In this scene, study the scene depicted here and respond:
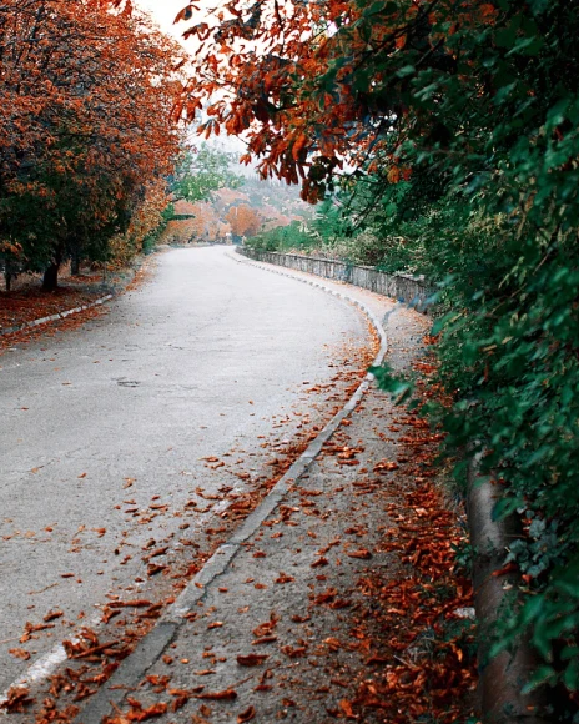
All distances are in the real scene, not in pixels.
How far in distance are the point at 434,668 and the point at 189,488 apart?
151 inches

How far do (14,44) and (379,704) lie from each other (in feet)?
59.8

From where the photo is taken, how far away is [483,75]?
4560mm

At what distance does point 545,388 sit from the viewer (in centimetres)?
343

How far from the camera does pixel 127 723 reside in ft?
12.6

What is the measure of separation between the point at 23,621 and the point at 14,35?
16803 millimetres

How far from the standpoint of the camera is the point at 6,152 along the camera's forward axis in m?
19.9

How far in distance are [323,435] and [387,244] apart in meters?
21.3

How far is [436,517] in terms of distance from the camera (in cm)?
659

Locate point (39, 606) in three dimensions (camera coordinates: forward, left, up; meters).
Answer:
(5.27, 1.67, -1.63)

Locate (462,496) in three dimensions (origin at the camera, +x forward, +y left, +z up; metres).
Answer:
(6.38, -1.42, -1.10)

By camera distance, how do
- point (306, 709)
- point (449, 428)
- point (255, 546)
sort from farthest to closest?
1. point (255, 546)
2. point (306, 709)
3. point (449, 428)

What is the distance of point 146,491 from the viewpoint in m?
7.55

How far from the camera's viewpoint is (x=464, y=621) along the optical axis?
464 cm

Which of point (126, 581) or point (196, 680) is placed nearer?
point (196, 680)

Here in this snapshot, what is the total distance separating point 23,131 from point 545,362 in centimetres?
1773

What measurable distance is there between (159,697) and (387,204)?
4.70 metres

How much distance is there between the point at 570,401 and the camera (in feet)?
8.38

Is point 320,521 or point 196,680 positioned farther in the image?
point 320,521

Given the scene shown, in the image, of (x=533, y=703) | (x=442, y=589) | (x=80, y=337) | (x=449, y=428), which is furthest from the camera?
(x=80, y=337)

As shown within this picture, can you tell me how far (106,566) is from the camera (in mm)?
5866

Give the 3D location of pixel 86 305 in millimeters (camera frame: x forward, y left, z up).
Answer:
(25514, 6516, 1822)

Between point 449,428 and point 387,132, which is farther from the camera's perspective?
point 387,132
